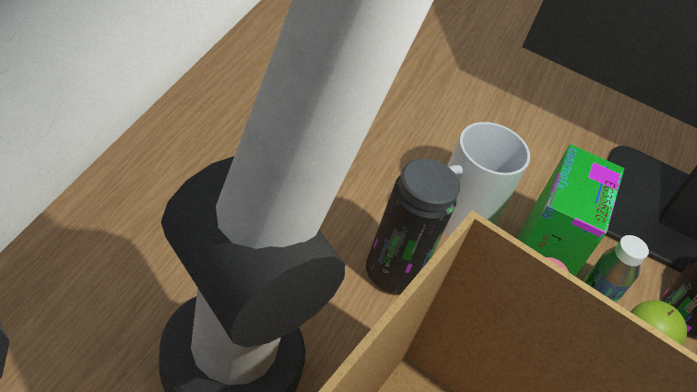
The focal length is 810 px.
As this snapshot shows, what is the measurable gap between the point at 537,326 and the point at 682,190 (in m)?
0.39

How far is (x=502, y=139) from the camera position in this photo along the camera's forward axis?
35.11 inches

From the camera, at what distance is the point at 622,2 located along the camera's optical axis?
861 millimetres

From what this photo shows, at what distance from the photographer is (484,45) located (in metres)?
1.17

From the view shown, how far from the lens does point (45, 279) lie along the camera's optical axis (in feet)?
2.54

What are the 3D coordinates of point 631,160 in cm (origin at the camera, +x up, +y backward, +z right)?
(4.7, -105.4, 36.9)

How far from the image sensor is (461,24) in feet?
3.92

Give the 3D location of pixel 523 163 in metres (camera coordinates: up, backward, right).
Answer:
(0.035, -0.868, 0.188)

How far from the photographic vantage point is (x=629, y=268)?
82.4 centimetres

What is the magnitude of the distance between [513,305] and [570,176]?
0.18 m

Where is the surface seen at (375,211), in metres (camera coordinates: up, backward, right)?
(-0.018, -0.918, 0.031)

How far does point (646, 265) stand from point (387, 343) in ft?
1.51

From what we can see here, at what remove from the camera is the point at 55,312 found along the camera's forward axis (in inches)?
29.69

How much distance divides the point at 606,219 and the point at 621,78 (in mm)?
231

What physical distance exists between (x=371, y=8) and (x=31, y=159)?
0.22 m

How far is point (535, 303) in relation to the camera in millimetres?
651

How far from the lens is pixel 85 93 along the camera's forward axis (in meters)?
0.28
